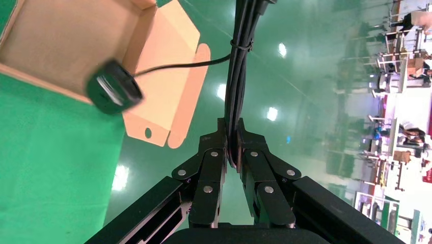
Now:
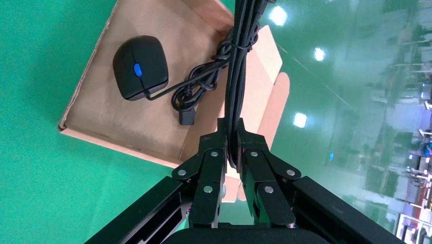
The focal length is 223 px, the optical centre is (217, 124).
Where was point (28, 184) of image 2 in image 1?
out of view
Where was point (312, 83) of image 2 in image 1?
hidden
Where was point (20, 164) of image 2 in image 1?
out of view
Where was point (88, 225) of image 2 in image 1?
[23, 153]
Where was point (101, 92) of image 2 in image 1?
[28, 44]
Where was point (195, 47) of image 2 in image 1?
[114, 16]
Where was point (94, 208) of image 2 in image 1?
[28, 139]
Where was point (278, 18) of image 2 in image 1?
out of view
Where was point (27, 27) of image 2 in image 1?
out of view
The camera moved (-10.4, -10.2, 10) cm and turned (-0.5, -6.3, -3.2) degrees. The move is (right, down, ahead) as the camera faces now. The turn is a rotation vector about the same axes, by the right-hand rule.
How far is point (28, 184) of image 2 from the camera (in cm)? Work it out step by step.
Match in image 1: out of view, so can't triangulate
Estimated depth ≈ 23.7 cm
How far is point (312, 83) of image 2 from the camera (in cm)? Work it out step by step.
Match in image 1: hidden, so can't triangulate
Estimated depth ≈ 58.7 cm
